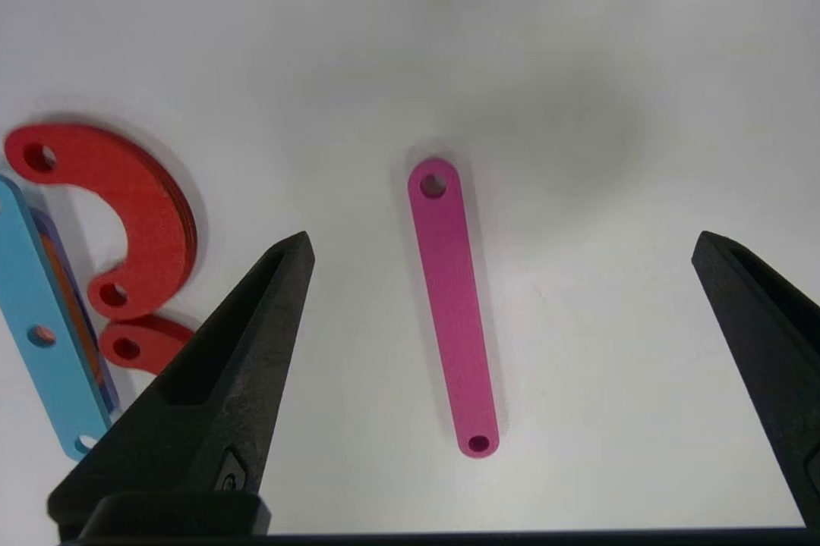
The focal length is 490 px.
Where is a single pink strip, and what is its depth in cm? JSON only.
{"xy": [452, 303], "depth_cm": 18.7}
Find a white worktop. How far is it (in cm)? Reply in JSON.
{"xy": [635, 340], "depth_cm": 20.2}
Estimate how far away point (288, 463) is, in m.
0.217
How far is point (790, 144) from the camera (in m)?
0.173
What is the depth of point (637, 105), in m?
0.166
